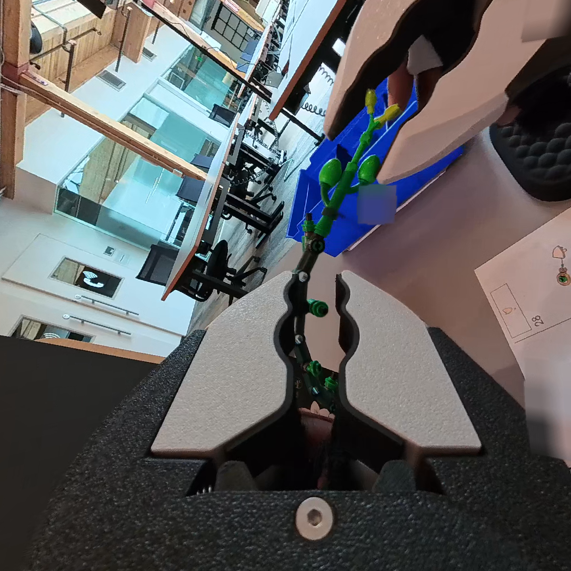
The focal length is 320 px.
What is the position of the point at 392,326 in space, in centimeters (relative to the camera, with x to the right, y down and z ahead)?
(3.3, 1.3, 9.2)

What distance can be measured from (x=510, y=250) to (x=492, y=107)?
0.772 ft

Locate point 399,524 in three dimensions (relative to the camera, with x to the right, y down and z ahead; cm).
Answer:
(1.8, 3.7, 4.6)

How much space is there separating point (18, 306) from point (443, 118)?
5431 millimetres

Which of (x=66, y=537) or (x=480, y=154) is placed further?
(x=480, y=154)

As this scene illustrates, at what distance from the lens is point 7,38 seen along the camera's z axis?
3749 millimetres

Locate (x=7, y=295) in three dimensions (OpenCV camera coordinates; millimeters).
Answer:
(-3434, 148, 4368)

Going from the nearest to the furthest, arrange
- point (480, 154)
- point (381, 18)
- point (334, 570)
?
point (334, 570)
point (381, 18)
point (480, 154)

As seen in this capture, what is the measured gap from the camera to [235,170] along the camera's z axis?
4068mm

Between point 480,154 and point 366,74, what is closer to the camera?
point 366,74

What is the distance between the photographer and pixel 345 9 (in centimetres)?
142.4

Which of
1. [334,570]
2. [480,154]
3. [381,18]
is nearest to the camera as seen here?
[334,570]

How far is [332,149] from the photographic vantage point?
63.3 cm

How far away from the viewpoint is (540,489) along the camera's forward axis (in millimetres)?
51

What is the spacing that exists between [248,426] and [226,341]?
30mm

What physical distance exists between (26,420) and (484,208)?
1.697 feet

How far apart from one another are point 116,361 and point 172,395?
34.9 centimetres

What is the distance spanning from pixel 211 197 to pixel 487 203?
2620 millimetres

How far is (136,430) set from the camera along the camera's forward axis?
0.229 feet

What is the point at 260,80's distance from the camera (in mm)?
5193

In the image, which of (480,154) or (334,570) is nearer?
(334,570)

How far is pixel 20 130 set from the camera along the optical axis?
448.4cm

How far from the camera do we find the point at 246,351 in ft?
0.290
